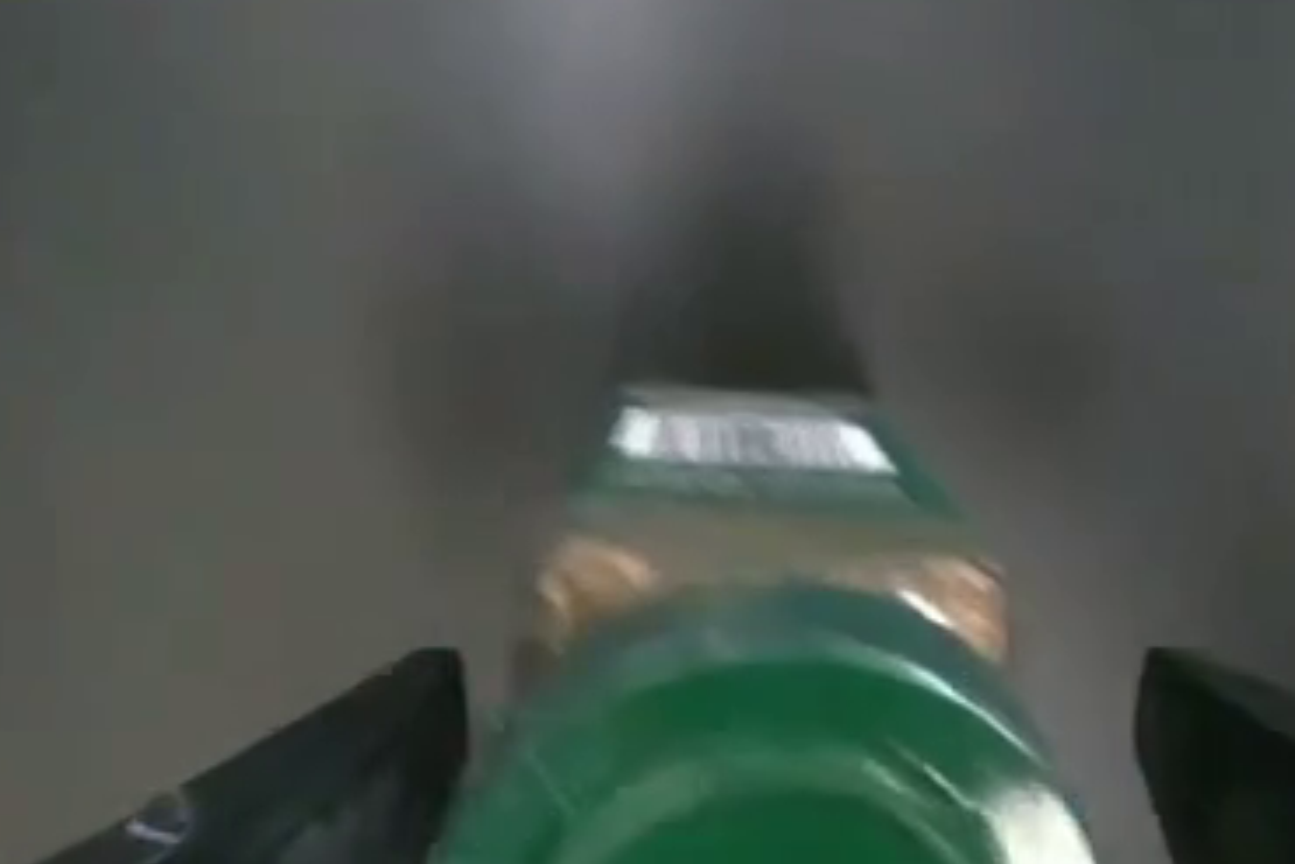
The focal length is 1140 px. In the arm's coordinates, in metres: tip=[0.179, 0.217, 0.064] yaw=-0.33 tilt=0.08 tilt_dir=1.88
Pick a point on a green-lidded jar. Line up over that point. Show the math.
Green-lidded jar: pixel (764, 837)
Going straight down, the gripper lands at: (833, 713)
Offset right in the image ≈ -0.006 m
Offset up in the image ≈ 0.013 m (as if seen from straight overhead; perspective puts the point's pixel below the landing spot)
Image right, in the arm's axes = (cos(yaw), sin(yaw)) = (cos(-0.33), sin(-0.33)) = (0.946, -0.324)
Image up, in the arm's axes = (-sin(yaw), cos(yaw)) = (0.324, 0.946)
Move = offset right × image right + offset up × image up = -0.006 × (0.946, -0.324) + 0.013 × (0.324, 0.946) = (-0.001, 0.014) m
Goal = tip + move = (0.179, 0.217) + (-0.001, 0.014) = (0.178, 0.231) m
Length of the move = √((-0.001)² + 0.014²) = 0.014 m
Lined up before moving (within 0.02 m)? 0.014 < 0.02, so yes
